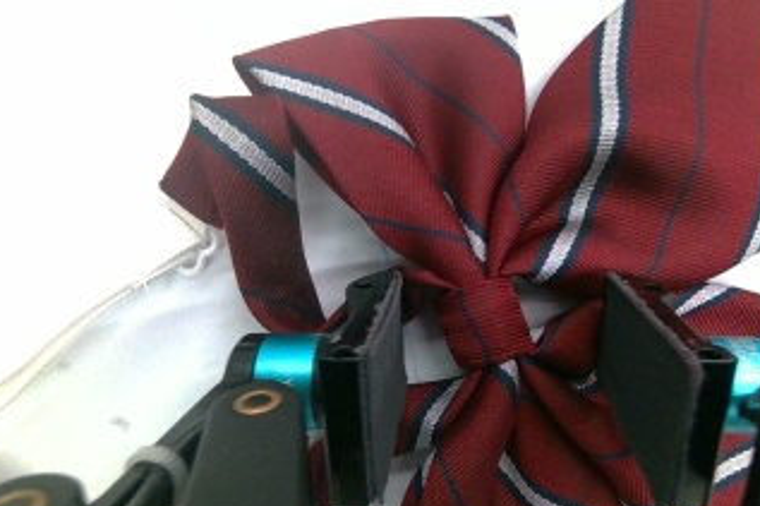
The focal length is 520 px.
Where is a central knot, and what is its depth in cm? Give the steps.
Location: (483, 320)
Endpoints: (470, 285), (497, 362)
Span in the image = √((497 − 470)² + (362 − 285)²) = 82 px
Real span ≈ 1.5 cm
Depth = focal length × real span / span in the image = 520 × 1.5 / 82 = 9.5 cm
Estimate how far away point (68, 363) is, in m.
0.105
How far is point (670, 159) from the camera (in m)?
0.104
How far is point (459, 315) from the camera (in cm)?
9.8
